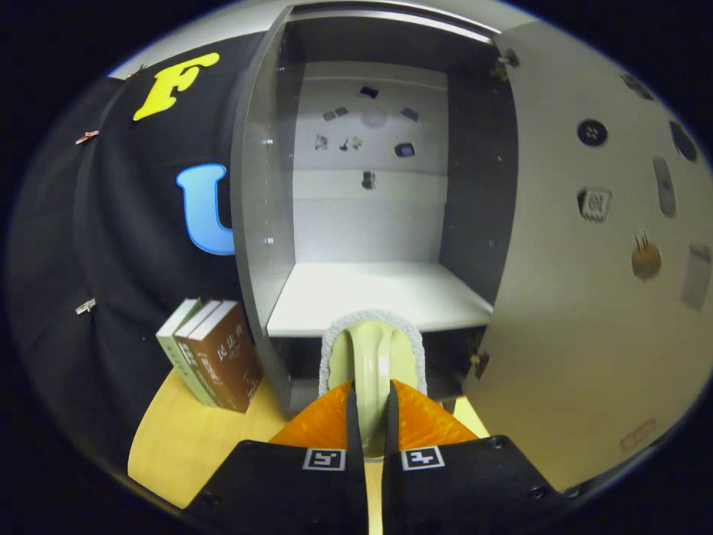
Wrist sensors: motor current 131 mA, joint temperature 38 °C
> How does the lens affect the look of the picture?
Wide fisheye distortion with dark corners
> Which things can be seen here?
Open cabinet, books, letters, dark cloth, gripper, pale-handled object
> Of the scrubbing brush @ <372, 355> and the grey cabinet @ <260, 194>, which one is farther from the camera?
The grey cabinet.
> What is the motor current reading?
The motor current is 131 mA.
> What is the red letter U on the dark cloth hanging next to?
The letter U is blue, not red, and it hangs beside the open cabinet.
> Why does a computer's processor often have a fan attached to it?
The fan carries heat away so the processor doesn't overheat.
